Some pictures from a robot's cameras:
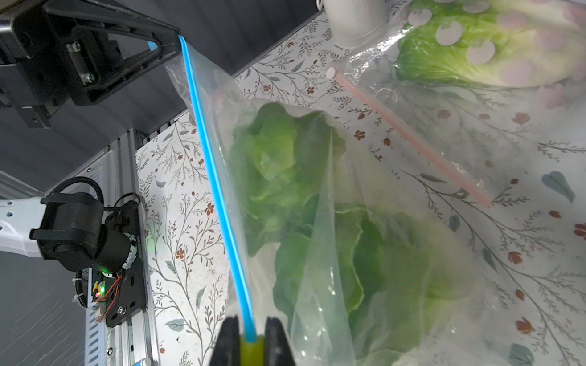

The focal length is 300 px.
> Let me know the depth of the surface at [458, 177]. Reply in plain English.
About 36.3 cm.
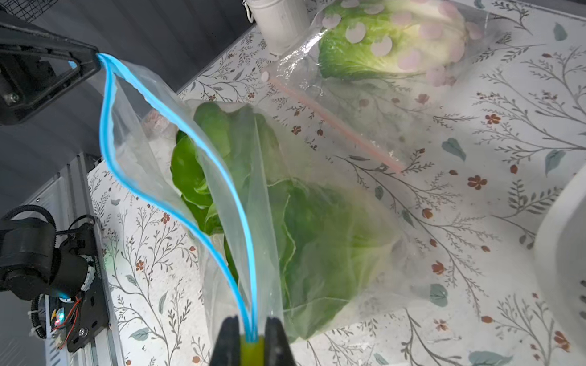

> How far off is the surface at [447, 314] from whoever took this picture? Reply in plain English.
The surface at [447, 314] sits about 31.0 cm away.
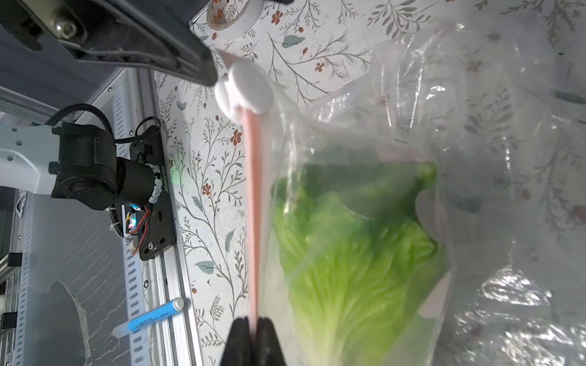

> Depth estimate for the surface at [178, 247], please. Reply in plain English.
Its depth is about 40.3 cm.
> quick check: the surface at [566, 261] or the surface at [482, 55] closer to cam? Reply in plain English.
The surface at [566, 261] is the nearer one.
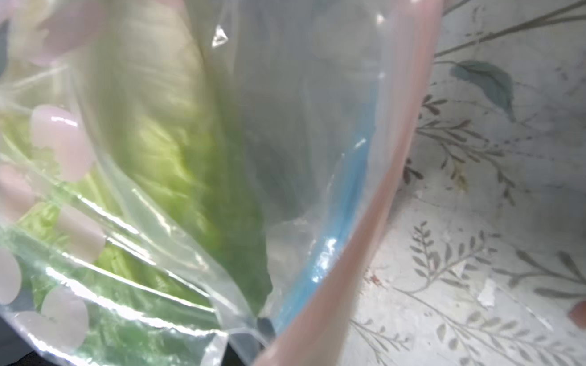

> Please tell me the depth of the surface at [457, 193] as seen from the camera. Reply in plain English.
Depth: 13.2 cm.
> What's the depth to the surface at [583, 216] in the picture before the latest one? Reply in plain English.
Approximately 22.9 cm.
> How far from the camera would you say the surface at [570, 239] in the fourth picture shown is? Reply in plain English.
The surface at [570, 239] in the fourth picture shown sits about 11.3 cm away.
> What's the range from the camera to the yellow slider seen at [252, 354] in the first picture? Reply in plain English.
About 8.0 cm from the camera.
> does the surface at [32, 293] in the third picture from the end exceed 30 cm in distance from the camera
yes
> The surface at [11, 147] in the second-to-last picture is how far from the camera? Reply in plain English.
Somewhere near 28.2 cm.
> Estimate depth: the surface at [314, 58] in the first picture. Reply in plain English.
53.9 cm from the camera.
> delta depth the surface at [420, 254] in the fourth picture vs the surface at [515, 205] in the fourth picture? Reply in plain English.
Just about 2.4 cm.
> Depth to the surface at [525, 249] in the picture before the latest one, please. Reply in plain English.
It's about 23.9 cm away.
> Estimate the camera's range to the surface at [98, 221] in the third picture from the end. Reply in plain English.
Estimated at 51.7 cm.
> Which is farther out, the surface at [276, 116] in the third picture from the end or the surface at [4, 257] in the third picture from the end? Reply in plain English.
The surface at [276, 116] in the third picture from the end, by depth.
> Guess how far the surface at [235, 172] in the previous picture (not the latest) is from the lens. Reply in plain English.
Roughly 38.0 cm from the viewpoint.
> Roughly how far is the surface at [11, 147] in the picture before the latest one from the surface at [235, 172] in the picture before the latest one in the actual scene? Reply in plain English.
Roughly 24.4 cm in a straight line.
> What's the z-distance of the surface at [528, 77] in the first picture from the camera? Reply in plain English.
33.6 cm or so.
